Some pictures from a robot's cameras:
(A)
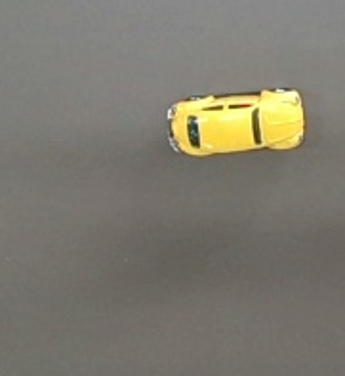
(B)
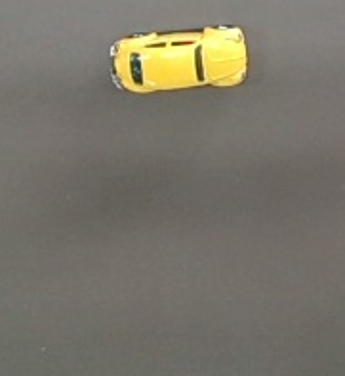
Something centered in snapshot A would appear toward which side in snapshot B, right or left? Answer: Left.
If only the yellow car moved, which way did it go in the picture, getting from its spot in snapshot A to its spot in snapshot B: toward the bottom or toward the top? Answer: Toward the top.
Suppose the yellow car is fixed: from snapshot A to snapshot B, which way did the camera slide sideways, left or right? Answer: Right.
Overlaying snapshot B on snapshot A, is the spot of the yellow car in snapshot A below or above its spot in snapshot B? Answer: Below.
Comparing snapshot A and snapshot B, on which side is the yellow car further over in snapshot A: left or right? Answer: Right.
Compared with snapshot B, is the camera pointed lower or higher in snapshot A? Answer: Higher.
